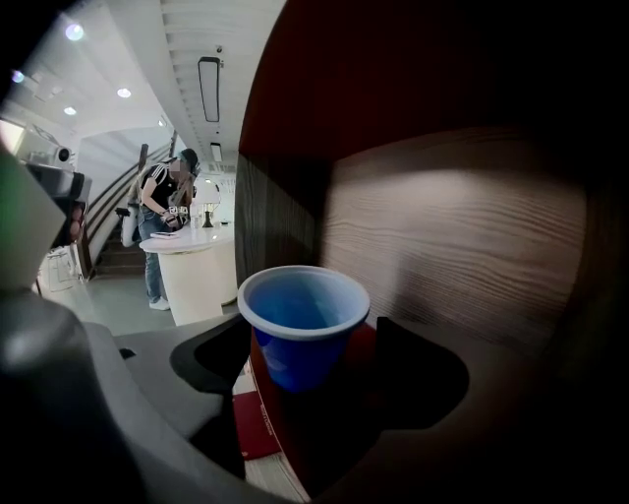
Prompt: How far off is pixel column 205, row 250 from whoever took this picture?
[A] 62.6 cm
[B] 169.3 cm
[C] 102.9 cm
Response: [A]

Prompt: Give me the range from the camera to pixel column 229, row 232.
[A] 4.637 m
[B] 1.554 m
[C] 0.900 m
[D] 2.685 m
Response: [C]

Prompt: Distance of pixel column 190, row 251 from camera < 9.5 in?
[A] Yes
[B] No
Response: [B]

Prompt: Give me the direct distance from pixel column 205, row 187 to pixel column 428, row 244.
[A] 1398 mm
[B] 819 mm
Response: [A]

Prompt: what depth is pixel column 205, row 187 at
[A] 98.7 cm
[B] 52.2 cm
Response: [A]

